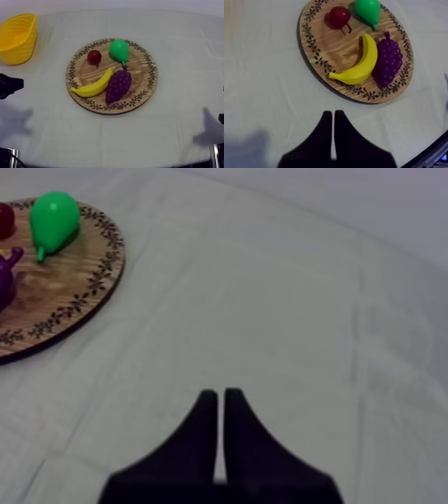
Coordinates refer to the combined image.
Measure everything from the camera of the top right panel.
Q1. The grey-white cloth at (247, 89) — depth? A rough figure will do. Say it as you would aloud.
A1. thirty centimetres

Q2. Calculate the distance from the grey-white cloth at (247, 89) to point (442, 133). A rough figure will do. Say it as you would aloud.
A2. fifty-five centimetres

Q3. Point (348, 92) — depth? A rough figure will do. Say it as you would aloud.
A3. thirty-six centimetres

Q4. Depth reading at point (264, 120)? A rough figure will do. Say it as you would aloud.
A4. thirty centimetres

